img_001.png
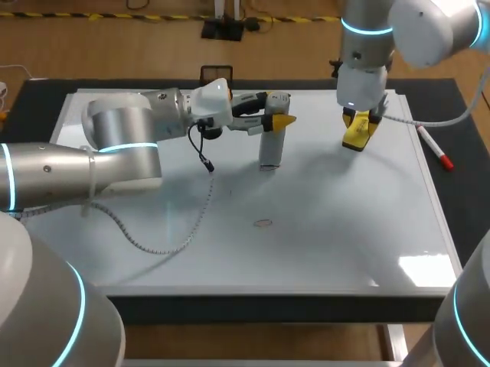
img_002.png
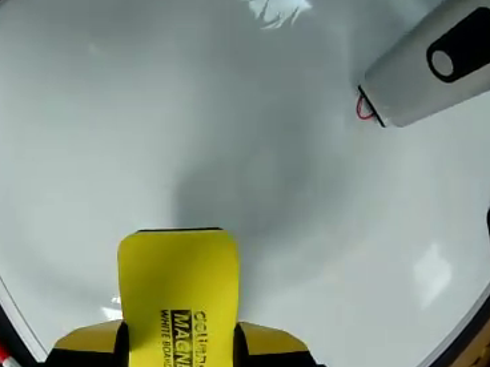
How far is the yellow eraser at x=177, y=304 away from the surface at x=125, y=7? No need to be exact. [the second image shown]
23 cm
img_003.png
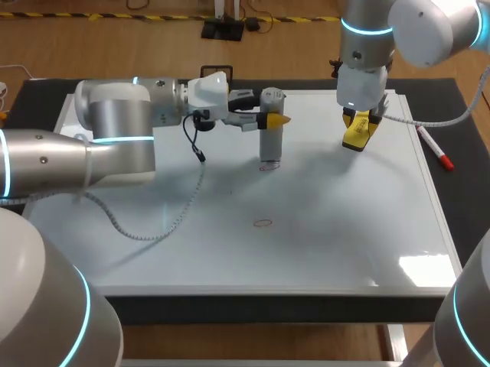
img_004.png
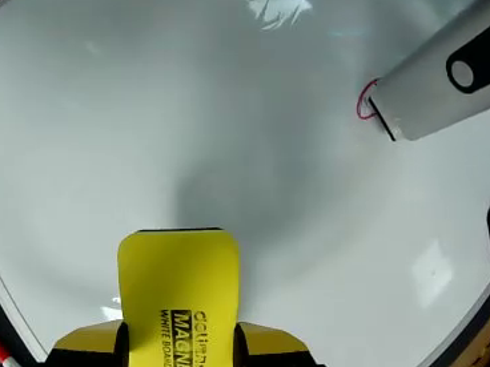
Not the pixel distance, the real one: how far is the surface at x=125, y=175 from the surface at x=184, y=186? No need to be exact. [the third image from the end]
4 cm
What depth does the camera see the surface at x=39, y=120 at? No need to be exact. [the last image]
17 cm
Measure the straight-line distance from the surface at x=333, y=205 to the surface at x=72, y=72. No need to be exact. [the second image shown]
23 cm
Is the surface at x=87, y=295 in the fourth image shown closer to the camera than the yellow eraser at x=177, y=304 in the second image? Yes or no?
no
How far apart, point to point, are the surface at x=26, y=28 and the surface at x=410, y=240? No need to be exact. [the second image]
40 cm
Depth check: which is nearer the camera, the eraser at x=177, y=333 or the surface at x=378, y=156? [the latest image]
the eraser at x=177, y=333
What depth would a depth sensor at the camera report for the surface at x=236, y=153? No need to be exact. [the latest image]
19 cm
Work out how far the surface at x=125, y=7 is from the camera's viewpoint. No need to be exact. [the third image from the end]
19 cm
